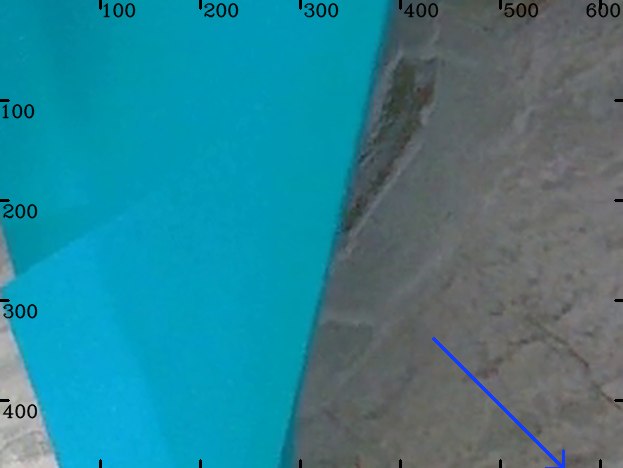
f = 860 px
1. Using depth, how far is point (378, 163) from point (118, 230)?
Somewhere around 37mm.
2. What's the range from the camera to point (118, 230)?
It's roughly 119mm from the lens.
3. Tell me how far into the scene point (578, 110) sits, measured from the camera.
It's roughly 111mm from the lens.
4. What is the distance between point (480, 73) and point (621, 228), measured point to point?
My estimate is 26mm.
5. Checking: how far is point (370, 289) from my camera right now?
Roughly 111mm.
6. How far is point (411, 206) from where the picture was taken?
It's 112mm away.
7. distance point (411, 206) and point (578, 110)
It comes to 23mm.
